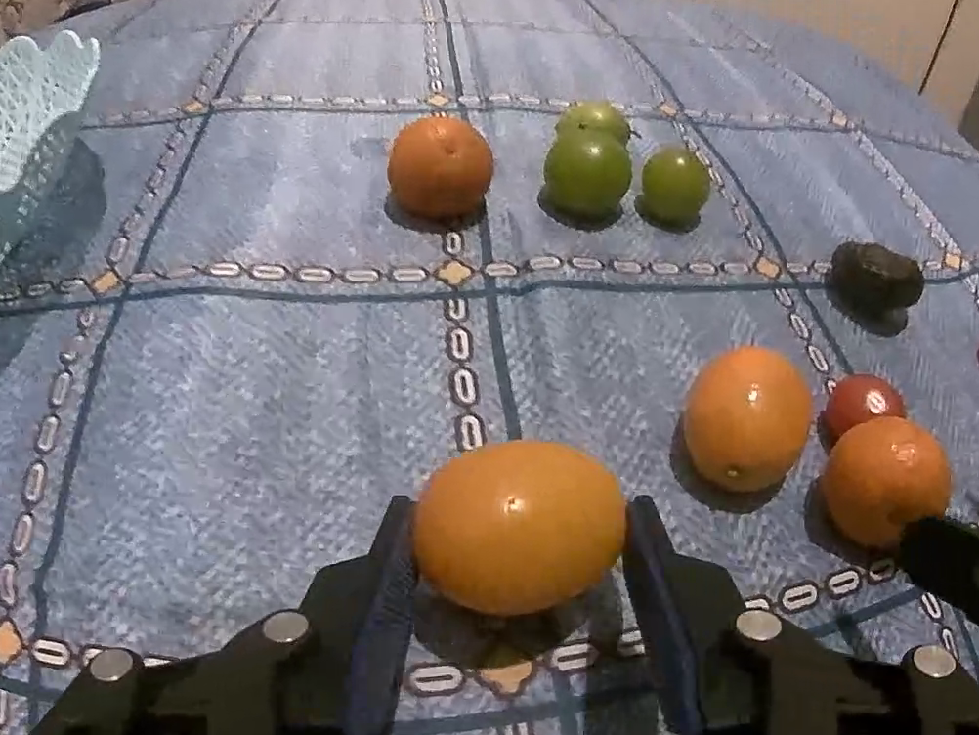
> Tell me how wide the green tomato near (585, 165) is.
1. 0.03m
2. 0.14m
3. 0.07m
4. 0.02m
1
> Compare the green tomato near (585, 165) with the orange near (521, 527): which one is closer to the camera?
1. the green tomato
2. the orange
2
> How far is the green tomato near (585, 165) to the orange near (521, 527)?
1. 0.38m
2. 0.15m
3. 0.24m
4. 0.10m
2
